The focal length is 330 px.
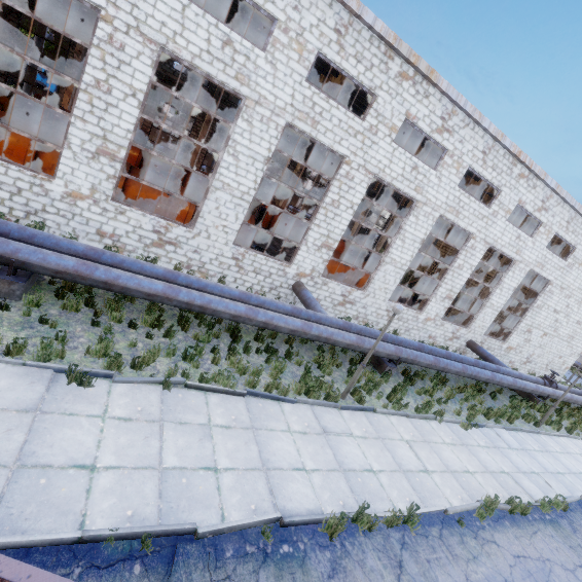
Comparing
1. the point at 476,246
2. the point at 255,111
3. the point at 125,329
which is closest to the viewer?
the point at 125,329

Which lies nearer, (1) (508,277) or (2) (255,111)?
(2) (255,111)

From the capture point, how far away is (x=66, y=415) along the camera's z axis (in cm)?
585

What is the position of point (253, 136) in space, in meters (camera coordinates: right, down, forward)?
(-1.35, -5.64, 11.72)

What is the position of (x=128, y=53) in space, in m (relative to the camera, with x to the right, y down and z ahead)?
(-4.85, -7.08, 9.60)

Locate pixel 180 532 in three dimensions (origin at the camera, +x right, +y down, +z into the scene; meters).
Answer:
(-1.60, 3.50, 5.00)

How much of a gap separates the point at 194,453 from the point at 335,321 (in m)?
7.46

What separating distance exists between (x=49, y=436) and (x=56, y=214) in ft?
27.4

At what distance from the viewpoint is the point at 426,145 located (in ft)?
74.1

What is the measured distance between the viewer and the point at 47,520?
14.7 feet

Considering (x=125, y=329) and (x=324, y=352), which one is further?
(x=324, y=352)

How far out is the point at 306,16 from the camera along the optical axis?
10527 mm

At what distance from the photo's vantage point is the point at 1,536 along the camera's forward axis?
4.05 metres

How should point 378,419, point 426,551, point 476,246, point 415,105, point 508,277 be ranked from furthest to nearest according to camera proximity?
point 508,277, point 476,246, point 415,105, point 378,419, point 426,551

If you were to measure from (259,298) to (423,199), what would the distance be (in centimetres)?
964

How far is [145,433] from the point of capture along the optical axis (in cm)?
624

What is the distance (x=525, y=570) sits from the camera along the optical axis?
24.7ft

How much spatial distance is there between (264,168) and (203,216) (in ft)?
9.80

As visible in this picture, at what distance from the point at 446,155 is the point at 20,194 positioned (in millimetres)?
16523

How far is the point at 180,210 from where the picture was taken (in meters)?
14.9

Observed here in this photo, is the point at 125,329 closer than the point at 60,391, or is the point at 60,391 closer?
the point at 60,391

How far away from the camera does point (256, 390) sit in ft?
28.9

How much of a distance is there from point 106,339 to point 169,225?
611cm
